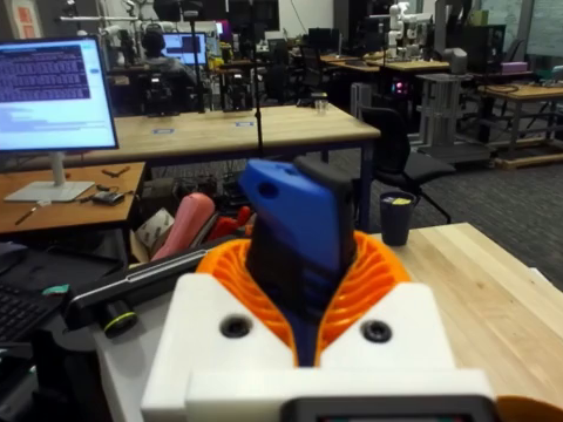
Question: Verify: the point at column 538, row 141 has smaller depth from the camera than the point at column 138, row 137.
Answer: no

Question: If I'm looking through this camera, how far away is the point at column 292, row 149? Round it. Answer in a sentence.
Answer: The point at column 292, row 149 sits about 224 cm away.

Question: Find the difference in distance from the camera, the point at column 549, row 25 versus the point at column 25, row 48. Round it. Tell me briefly.
Answer: Roughly 354 cm farther from the camera.

Question: camera to the point at column 42, row 269 distance pls
Round it. Tell me briefly.
Answer: About 91 cm.

Question: What's the depth of the point at column 280, row 259 in this frame? Round it. Tell me briefly.
Answer: Looks like 15 cm.

